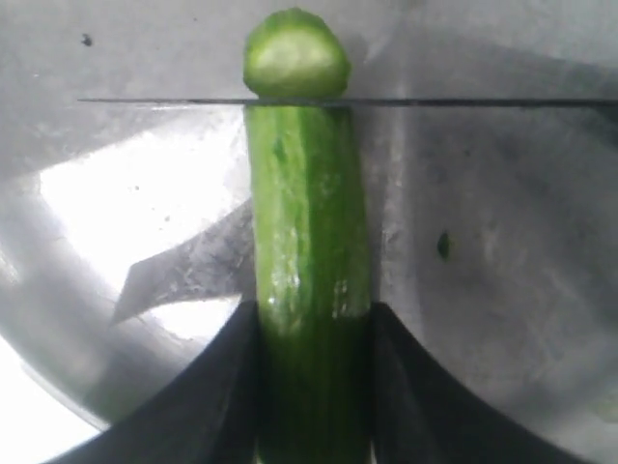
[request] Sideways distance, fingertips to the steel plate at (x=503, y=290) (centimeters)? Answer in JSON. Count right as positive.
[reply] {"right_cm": 5.2}
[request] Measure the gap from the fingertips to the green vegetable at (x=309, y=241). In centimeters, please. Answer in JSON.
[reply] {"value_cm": 3.6}
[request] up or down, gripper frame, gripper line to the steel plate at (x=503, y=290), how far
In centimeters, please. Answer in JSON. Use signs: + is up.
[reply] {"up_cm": 0.6}
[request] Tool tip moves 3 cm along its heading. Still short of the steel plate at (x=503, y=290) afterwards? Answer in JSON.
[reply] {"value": false}
